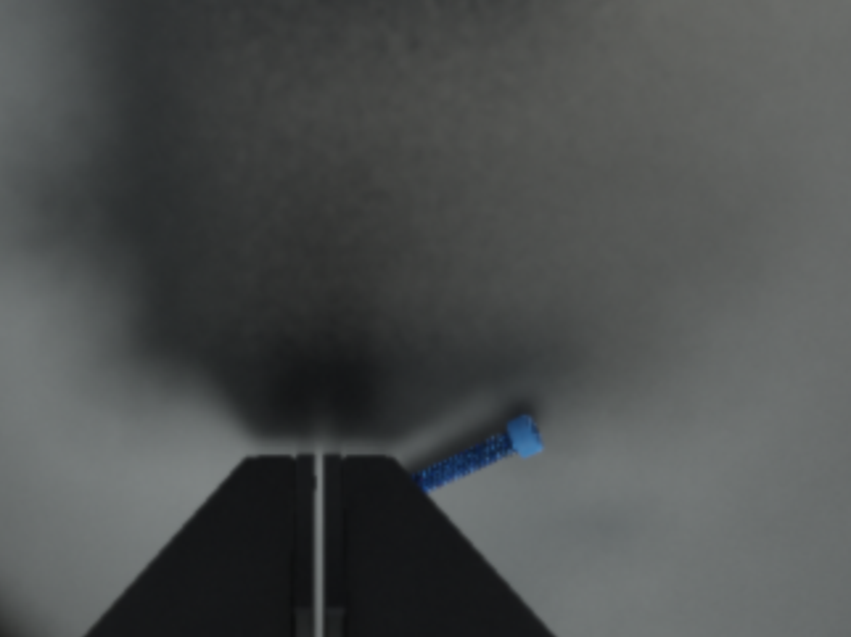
Operator: How far is the bolt laterally from where the fingertips are?
Robot: I'd say 20mm to the right.
Operator: what sideways move puts the gripper in line with the spot at 109,596?
Robot: Probably 29mm to the left.
Operator: Based on the wrist camera, what up or down move of the end effector aligns it with the bolt?
Robot: It's 2mm up.
Operator: In this wrist-cam shot, should you move up or down to point straight at the spot at 109,596?
Robot: Nudge it down.
Operator: how far forward must the claw go to be level with the spot at 109,596
Robot: About 5mm, forward only.
